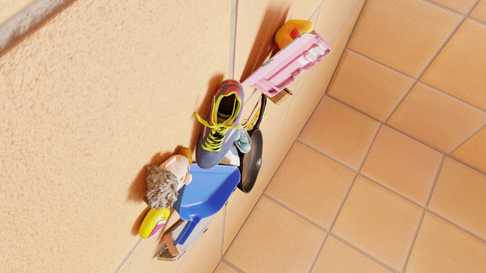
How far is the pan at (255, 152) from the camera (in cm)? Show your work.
Edges: (261, 96), (254, 183)
True size across the view ≈ 31.0 cm
Apparent size = √((261 - 254)² + (183 - 96)²) = 87 px
Focal length ≈ 350 px
Depth = focal length × true size / apparent size = 350 × 31.0 / 87 = 124.7 cm
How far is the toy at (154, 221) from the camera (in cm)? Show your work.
Edges: (163, 208), (145, 238)
True size across the view ≈ 8.4 cm
Apparent size = √((163 - 145)² + (238 - 208)²) = 35 px
Depth = focal length × true size / apparent size = 350 × 8.4 / 35 = 84.0 cm
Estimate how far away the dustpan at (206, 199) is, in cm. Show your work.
Edges: (219, 164), (180, 244)
True size across the view ≈ 25.1 cm
Apparent size = √((219 - 180)² + (244 - 164)²) = 89 px
Depth = focal length × true size / apparent size = 350 × 25.1 / 89 = 98.7 cm
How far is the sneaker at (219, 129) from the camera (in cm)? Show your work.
Edges: (220, 83), (215, 166)
True size across the view ≈ 19.5 cm
Apparent size = √((220 - 215)² + (166 - 83)²) = 83 px
Depth = focal length × true size / apparent size = 350 × 19.5 / 83 = 82.2 cm
